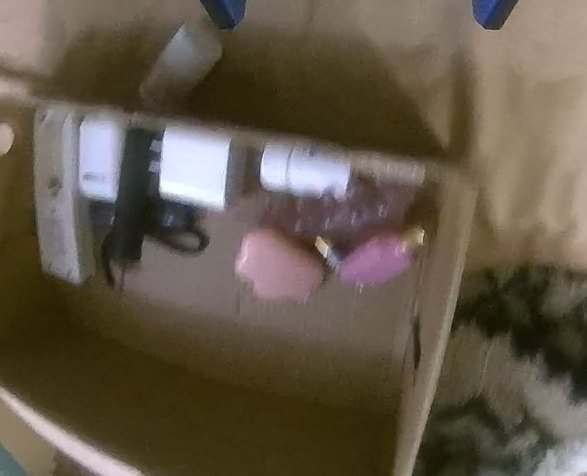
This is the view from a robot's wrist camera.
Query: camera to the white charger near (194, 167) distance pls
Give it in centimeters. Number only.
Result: 22.4
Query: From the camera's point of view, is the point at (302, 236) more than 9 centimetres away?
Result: Yes.
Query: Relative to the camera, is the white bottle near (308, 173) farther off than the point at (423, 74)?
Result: Yes.
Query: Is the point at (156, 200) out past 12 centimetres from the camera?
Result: Yes.
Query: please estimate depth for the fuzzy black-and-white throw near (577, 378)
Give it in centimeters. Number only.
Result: 19.3
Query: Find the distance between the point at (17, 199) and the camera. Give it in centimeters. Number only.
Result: 26.4
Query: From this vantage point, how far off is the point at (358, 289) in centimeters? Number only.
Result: 24.4
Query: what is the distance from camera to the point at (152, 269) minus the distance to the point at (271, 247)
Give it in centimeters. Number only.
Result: 6.0
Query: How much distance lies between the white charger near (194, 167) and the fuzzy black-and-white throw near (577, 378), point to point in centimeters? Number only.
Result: 24.2
